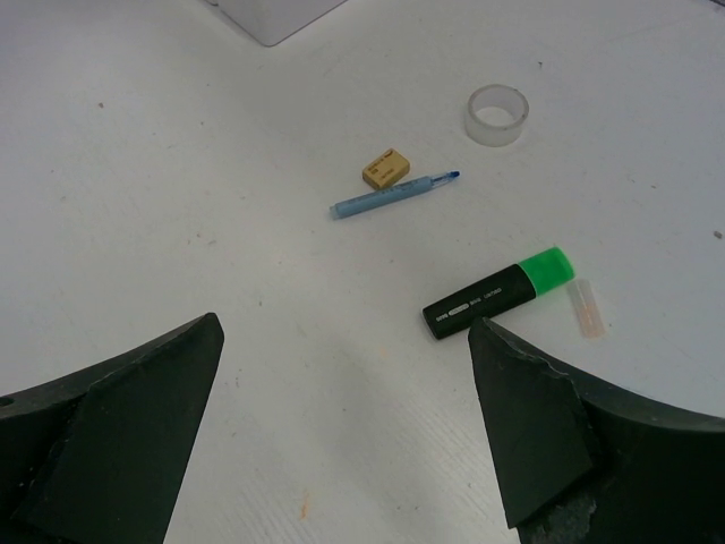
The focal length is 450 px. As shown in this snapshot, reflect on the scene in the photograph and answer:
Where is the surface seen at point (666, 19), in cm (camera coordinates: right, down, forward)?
(28.7, -24.5, 41.5)

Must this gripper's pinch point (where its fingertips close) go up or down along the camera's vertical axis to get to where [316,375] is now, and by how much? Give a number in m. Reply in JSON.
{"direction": "down", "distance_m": 0.048}

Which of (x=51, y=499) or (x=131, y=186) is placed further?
(x=131, y=186)

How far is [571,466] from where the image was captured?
8.0 cm

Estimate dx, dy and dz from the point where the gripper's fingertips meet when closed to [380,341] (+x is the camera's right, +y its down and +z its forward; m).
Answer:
(0.018, 0.026, 0.151)

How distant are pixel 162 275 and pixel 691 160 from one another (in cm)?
42.1

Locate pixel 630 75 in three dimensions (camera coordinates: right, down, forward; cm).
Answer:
(23.7, -18.0, 38.8)

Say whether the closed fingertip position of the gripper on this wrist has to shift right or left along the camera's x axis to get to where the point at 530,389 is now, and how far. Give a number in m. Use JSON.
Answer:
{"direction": "right", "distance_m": 0.044}

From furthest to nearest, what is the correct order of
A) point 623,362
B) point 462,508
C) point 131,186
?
point 131,186, point 623,362, point 462,508

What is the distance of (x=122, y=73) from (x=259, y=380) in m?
0.344

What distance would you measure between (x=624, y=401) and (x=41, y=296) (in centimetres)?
38.4

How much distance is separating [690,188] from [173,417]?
1.273 ft

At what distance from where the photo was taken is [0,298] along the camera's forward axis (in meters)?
0.332

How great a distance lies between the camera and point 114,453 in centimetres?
8.7

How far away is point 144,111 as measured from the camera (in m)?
0.405

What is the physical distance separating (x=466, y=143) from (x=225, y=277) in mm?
221

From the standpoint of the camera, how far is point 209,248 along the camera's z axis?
339mm

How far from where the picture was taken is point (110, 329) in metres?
0.316

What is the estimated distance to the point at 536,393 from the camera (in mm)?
96

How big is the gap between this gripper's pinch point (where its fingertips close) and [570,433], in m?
0.083

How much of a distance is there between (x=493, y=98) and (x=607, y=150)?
0.336 feet

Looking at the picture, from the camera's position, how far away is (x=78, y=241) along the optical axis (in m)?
0.350

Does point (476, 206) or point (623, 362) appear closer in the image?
point (623, 362)

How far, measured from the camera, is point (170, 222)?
0.351 metres

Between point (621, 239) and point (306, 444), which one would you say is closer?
point (306, 444)

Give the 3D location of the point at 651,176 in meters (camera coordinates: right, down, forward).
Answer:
(0.226, -0.080, 0.343)

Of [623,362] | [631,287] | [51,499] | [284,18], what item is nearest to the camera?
[51,499]
